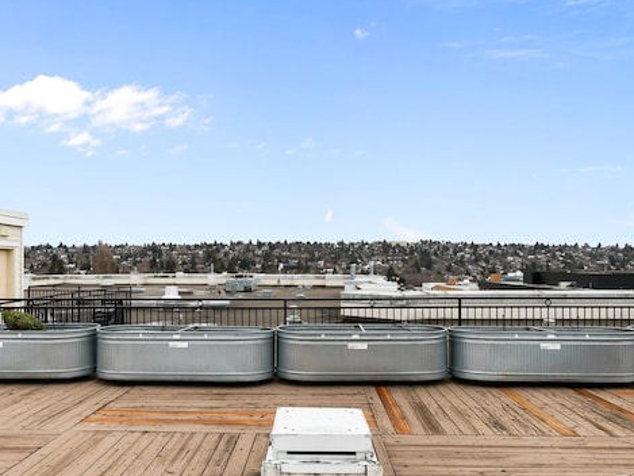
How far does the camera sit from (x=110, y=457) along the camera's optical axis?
6076 mm

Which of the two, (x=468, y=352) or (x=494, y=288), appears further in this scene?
(x=494, y=288)

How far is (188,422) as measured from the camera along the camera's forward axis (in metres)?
7.47

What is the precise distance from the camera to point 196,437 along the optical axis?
6.80 meters

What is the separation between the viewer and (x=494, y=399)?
890 cm

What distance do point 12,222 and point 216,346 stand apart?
11389 mm

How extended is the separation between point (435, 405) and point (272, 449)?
4.63m

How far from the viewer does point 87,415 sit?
775 centimetres

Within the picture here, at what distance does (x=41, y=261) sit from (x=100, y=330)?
74745mm

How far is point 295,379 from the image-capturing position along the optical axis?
31.7ft

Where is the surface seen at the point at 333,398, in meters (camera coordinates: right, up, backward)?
(0.24, -2.38, -8.90)

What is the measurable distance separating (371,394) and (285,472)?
16.9ft

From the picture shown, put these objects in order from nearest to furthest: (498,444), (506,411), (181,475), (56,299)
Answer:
(181,475) < (498,444) < (506,411) < (56,299)

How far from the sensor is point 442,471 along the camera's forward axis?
5.82 metres

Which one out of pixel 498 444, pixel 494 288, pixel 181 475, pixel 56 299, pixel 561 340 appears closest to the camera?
pixel 181 475

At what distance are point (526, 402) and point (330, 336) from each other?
3.08 metres

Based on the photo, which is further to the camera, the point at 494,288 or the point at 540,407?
the point at 494,288

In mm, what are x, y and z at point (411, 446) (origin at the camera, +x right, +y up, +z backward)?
(1025, -2266, -6531)

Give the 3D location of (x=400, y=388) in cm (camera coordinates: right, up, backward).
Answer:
(133, -240, -955)

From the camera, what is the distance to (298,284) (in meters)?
42.1

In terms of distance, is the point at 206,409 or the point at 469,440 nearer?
the point at 469,440

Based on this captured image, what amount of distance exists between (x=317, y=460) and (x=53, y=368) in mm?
6997

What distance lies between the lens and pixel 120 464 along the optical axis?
5.88 meters
